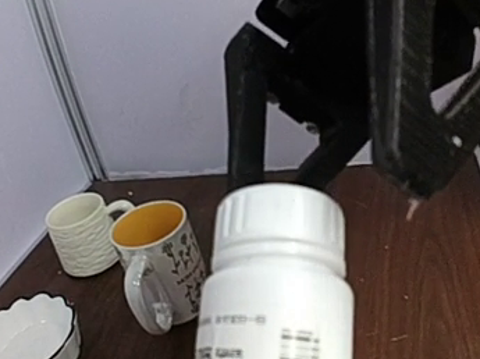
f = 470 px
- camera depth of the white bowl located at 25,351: 481 millimetres
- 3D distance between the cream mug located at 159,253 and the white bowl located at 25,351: 228 millimetres
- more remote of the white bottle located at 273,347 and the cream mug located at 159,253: the cream mug
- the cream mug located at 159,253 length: 139 millimetres
